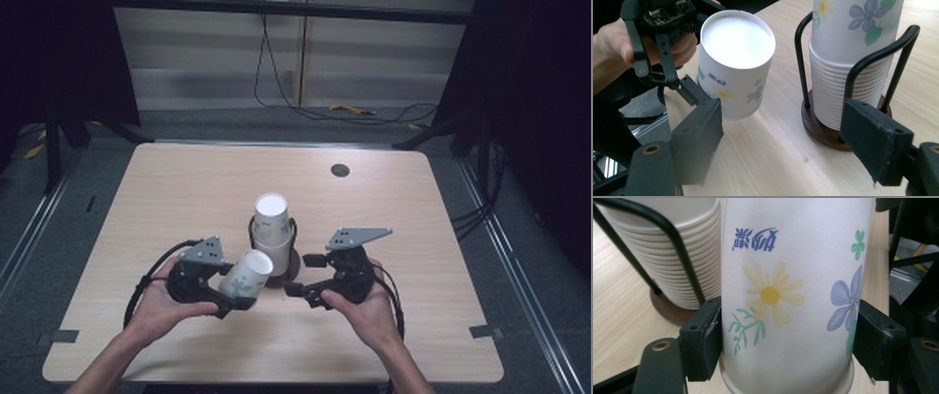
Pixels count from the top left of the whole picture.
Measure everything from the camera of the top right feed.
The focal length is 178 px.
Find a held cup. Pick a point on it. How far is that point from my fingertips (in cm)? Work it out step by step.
Where the fingertips would meet: at (779, 107), depth ≈ 11.2 cm
Held cup: at (736, 61), depth ≈ 11.7 cm
Ahead = object depth − fingertip depth = 11.7 − 11.2 = 0.5 cm
Right of the fingertips ≈ -2.8 cm
Down from the fingertips ≈ -3.0 cm
Straight-line distance = √(ahead² + right² + down²) = √(0.5² + (-2.8)² + (-3.0)²) = 4.1 cm
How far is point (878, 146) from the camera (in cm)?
7.1
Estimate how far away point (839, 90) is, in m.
0.162
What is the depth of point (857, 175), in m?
0.188
